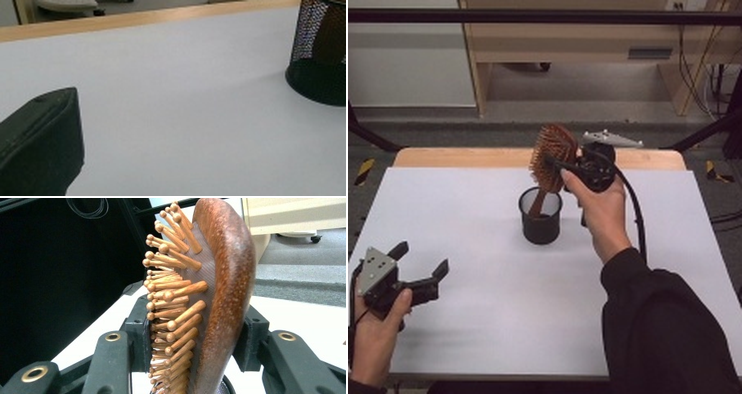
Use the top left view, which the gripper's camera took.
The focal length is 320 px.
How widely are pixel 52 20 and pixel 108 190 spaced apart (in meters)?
1.856

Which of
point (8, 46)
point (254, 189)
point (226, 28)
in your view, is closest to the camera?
point (254, 189)

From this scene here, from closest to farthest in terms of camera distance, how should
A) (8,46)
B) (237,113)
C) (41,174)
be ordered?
(41,174) → (237,113) → (8,46)

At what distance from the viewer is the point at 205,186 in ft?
0.702

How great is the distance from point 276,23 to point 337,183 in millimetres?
278

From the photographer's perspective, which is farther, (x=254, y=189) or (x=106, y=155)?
(x=106, y=155)

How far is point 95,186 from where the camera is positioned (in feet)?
0.702

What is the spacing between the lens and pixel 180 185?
8.48 inches

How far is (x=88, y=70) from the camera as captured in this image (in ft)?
1.074

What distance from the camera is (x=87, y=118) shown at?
0.269 m

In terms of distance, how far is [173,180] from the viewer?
218 mm

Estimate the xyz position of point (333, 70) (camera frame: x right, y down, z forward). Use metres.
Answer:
(0.141, -0.024, 0.272)

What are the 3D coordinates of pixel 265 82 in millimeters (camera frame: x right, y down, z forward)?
(92, -16, 316)

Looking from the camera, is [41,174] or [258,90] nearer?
[41,174]

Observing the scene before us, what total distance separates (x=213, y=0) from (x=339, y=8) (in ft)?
6.609

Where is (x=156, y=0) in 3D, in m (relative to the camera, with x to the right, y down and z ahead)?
(-0.109, -0.664, 2.169)

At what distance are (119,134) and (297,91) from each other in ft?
0.566

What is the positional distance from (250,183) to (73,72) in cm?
20.3

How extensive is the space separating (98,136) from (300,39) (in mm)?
196

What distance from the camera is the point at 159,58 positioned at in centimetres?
35.1

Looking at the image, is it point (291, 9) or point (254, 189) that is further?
point (291, 9)

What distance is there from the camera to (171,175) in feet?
0.724

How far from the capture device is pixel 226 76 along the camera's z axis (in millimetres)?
323
